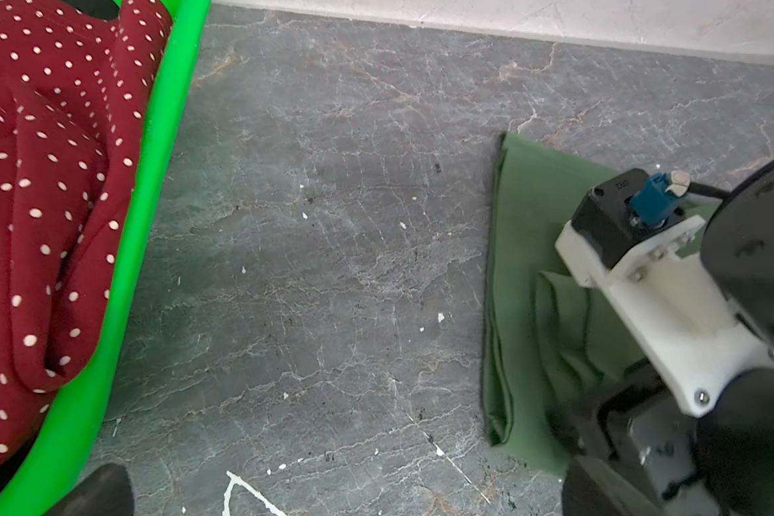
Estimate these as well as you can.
The side of the image the bright green basket at 145,207 must move toward to reach the dark green skirt at 516,276 is the right.
the depth move for the dark green skirt at 516,276 to reach the bright green basket at 145,207, relative to the camera, is closer
